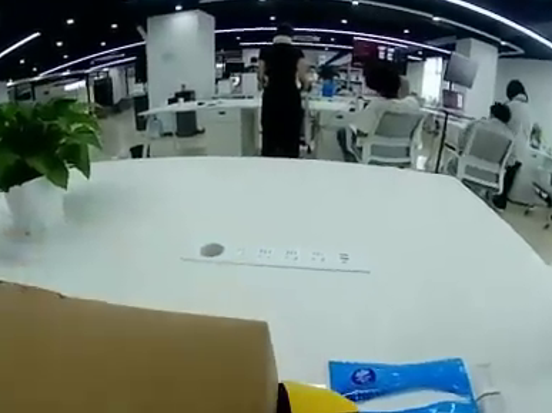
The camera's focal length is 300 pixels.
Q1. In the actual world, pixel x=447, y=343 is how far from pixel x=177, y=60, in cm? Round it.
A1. 583 cm

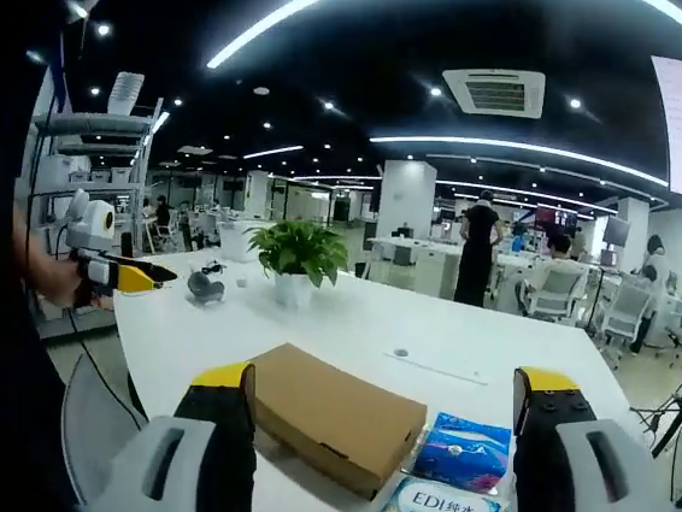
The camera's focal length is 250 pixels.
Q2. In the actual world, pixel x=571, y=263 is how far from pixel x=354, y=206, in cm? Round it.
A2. 476 cm

